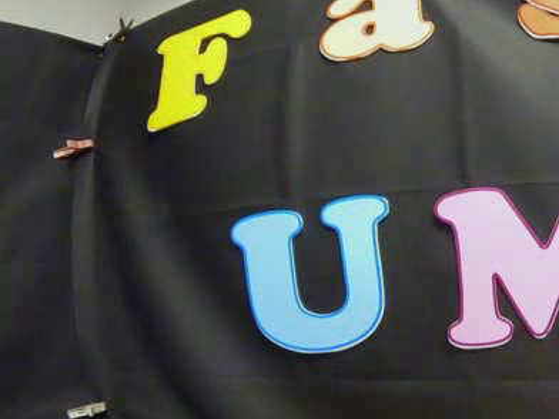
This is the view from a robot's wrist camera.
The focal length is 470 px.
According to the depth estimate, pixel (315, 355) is 0.834 meters from the camera.
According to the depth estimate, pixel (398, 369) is 0.758 meters from the camera.
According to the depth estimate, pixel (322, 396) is 0.814 meters from the camera.
